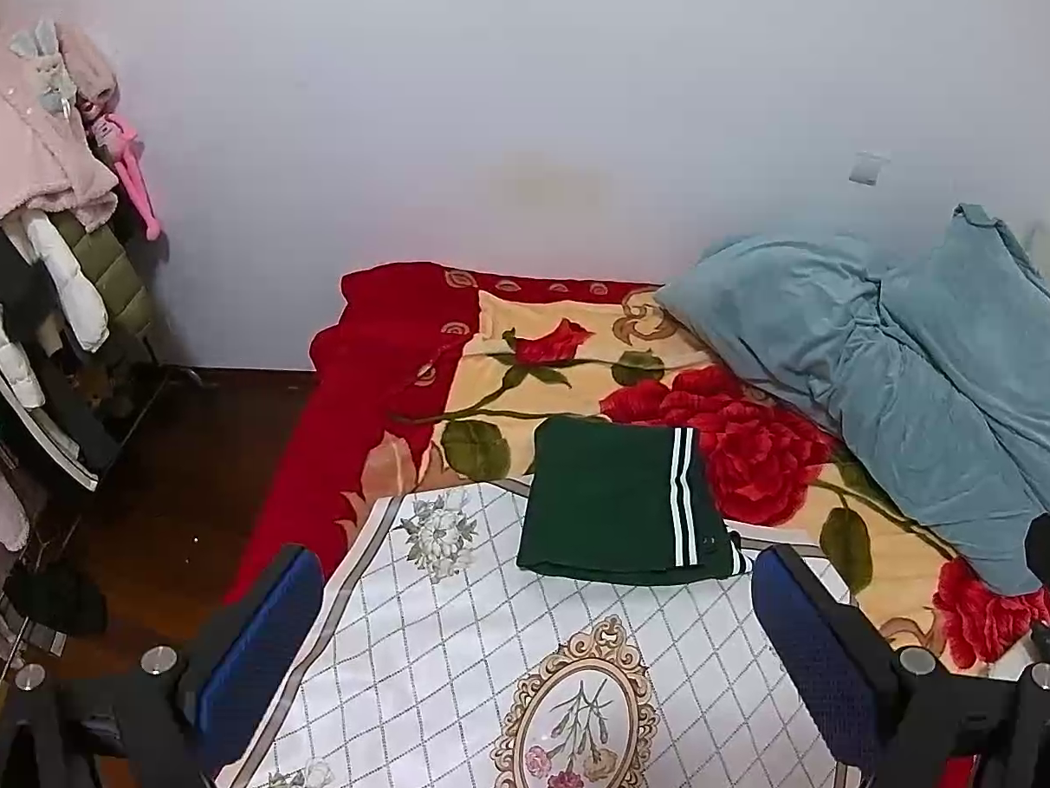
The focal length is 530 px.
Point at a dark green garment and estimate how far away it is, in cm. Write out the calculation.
Pixel: (622, 503)
Opposite edges: (528, 493), (720, 513)
Apparent span = sqrt((720 - 528)**2 + (513 - 493)**2) = 193 px
True span ~ 32.9 cm
Distance = focal length * true span / apparent span = 530 * 32.9 / 193 = 90.3 cm
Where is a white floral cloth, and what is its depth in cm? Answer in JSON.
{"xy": [522, 715], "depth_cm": 65.9}
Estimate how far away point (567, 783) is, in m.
0.583
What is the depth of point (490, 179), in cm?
125.1
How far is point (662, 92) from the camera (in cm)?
105.8
